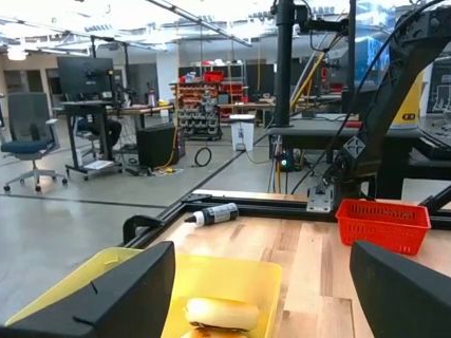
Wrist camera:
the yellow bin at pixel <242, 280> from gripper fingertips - 356 mm
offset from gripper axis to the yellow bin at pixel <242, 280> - 1 mm to the left, then 207 mm down
